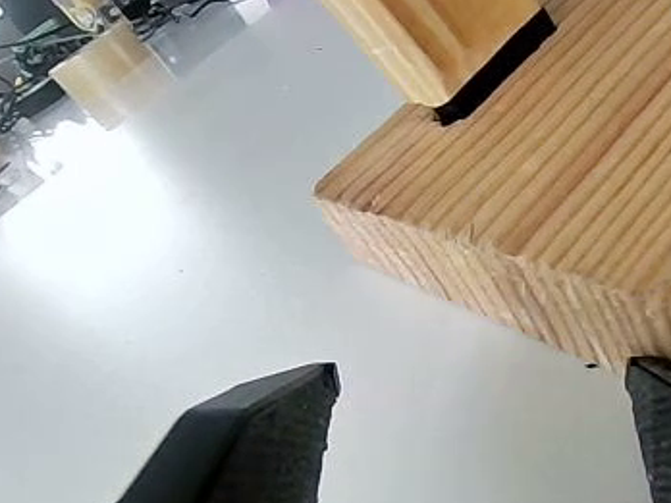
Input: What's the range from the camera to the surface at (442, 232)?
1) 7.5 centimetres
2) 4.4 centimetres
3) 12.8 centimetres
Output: 3) 12.8 centimetres
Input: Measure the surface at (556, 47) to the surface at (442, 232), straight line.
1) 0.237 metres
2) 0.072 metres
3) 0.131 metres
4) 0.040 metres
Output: 2) 0.072 metres
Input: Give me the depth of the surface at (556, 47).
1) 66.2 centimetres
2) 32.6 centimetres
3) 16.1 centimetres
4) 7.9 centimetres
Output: 3) 16.1 centimetres
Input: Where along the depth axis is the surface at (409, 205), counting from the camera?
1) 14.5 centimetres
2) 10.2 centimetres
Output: 1) 14.5 centimetres
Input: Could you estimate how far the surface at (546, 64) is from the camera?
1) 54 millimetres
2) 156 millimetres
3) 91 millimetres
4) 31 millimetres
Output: 2) 156 millimetres
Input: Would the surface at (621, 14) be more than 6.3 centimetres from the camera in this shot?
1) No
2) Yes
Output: 2) Yes
